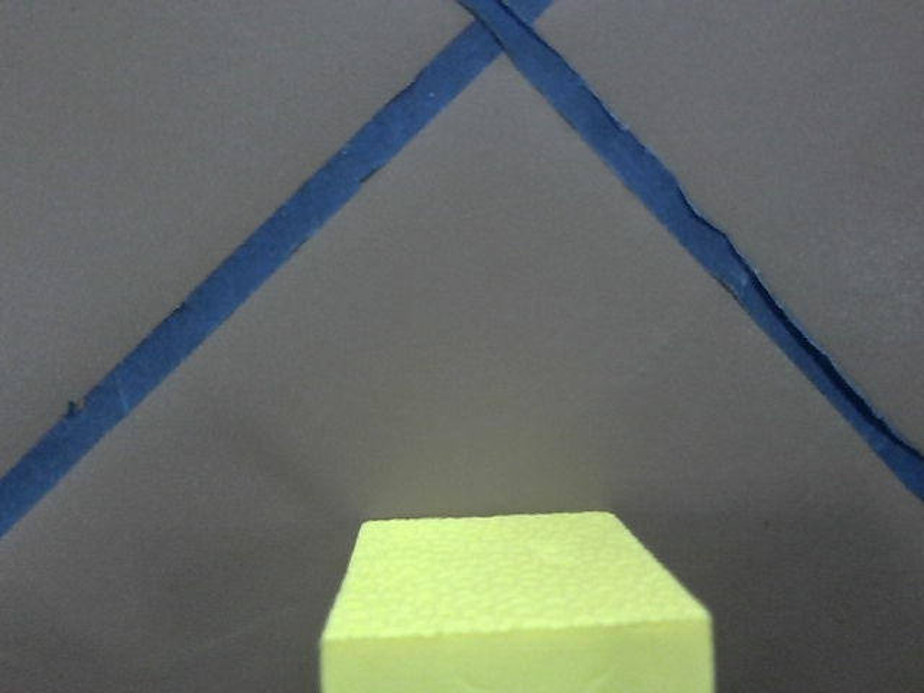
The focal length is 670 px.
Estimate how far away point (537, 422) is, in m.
0.158
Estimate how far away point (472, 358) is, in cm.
15.7
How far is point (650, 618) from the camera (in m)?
0.096
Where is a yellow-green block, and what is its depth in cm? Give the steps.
Location: (514, 602)
Edges: (335, 602), (698, 602)
Apparent size = 698 - 335 = 363 px
Actual size ≈ 5.6 cm
Depth = focal length * actual size / apparent size = 670 * 5.6 / 363 = 10.3 cm
